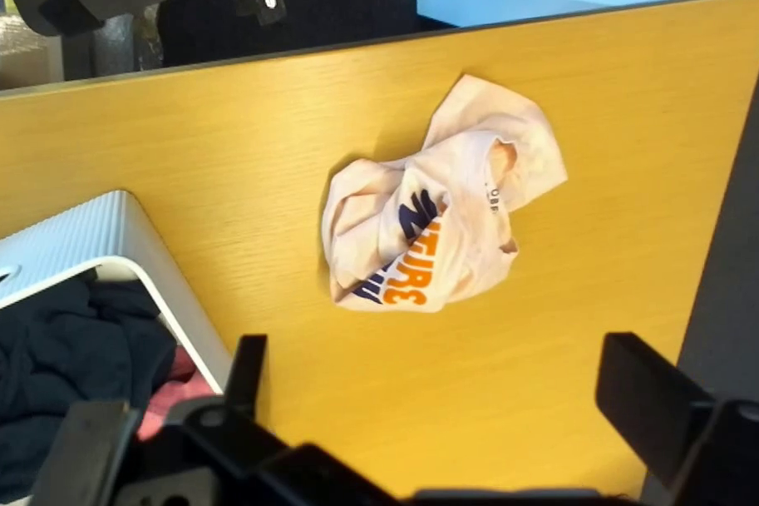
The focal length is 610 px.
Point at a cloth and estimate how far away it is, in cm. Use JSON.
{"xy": [419, 245], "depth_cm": 55.3}
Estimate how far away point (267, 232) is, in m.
0.588
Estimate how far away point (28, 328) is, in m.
0.559
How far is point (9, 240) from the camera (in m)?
0.523
